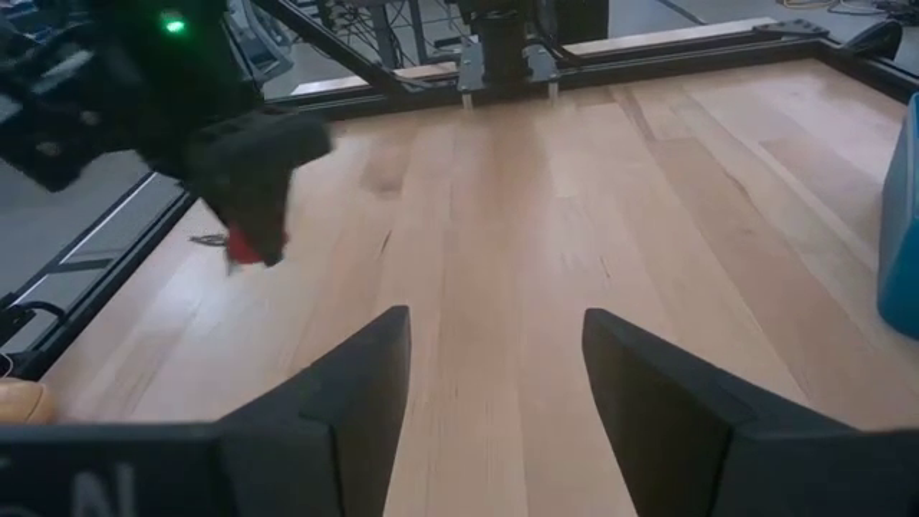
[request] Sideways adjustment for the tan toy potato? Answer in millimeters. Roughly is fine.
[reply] left 264 millimetres
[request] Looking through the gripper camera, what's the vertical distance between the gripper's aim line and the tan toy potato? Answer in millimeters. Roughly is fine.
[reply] down 120 millimetres
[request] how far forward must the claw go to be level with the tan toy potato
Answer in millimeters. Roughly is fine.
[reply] 127 millimetres
